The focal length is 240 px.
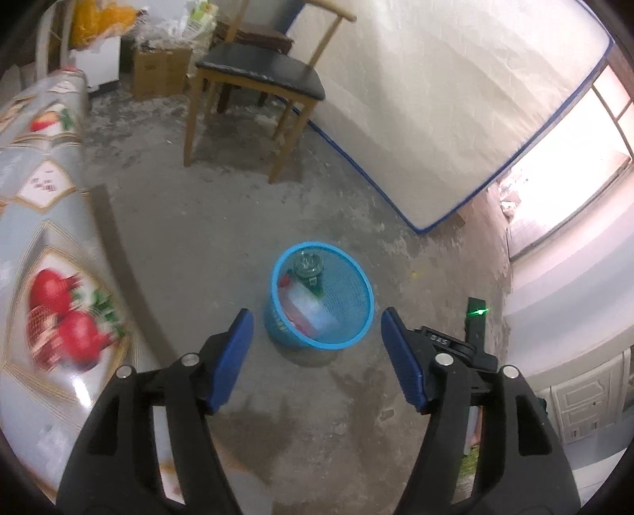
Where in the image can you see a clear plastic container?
(307, 311)

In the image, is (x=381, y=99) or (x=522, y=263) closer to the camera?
(x=381, y=99)

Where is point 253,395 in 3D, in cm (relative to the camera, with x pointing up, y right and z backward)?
(-36.6, -16.8, -53.0)

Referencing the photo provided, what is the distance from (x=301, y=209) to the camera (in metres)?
0.923

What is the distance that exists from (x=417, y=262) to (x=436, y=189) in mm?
367

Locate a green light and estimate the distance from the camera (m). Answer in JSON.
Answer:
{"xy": [479, 311], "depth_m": 0.281}

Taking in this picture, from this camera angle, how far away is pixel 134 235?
57.2 centimetres

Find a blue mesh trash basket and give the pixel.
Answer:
(359,323)

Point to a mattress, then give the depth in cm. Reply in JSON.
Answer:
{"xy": [436, 99], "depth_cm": 85.5}

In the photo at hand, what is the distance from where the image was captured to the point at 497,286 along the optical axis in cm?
149.5

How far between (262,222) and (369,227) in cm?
47.8

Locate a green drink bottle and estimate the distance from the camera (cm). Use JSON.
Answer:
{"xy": [311, 273], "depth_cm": 64.8}

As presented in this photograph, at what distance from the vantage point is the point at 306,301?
66.0cm

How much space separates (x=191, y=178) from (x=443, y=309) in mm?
1208

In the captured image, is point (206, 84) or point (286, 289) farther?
point (206, 84)

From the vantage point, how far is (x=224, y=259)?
2.234 ft

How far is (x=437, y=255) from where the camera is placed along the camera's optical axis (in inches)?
48.08

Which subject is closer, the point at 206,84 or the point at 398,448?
the point at 398,448

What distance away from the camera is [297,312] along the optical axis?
63.4cm

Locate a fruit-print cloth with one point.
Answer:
[44, 277]

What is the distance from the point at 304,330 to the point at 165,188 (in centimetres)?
64.8

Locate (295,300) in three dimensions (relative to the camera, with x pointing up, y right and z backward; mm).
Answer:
(-129, -63, -643)

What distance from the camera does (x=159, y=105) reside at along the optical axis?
33.56 inches
